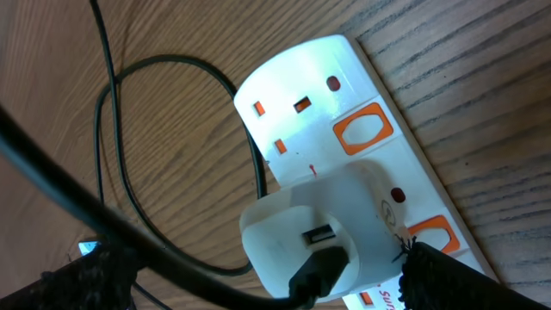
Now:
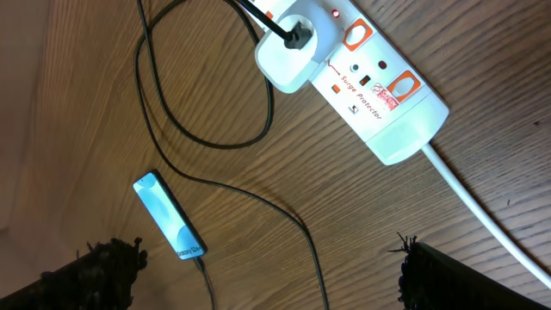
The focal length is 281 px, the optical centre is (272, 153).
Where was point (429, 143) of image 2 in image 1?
out of view
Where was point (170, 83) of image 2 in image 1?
[136, 153]
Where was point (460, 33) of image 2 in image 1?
out of view
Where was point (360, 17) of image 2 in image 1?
[442, 213]
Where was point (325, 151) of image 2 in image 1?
out of view
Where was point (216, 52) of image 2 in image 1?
[198, 142]
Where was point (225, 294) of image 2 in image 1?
out of view
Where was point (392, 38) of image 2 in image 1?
[485, 246]
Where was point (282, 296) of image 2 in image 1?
out of view
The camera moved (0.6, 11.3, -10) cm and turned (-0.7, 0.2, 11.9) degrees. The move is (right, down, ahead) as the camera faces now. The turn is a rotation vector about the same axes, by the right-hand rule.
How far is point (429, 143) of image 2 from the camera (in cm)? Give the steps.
In image 1: out of view, so can't triangulate
Depth ≈ 24.0 cm
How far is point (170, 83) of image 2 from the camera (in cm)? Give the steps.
In image 1: (136, 153)
Lens distortion: small
With the camera's turn undone = (136, 153) rotated by (0.7, -0.2, -11.9) degrees = (137, 178)
Disparity in y = 178 - 83 = 95 px
Pixels from centre = 178 - 153 = 25 px
Depth = (focal length · move down - pixels from centre · move ahead) / disparity = (281 · 11.3 - 25 · (-10)) / 95 = (3175.3 - (-250)) / 95 = 3425.3 / 95 = 36.1 cm
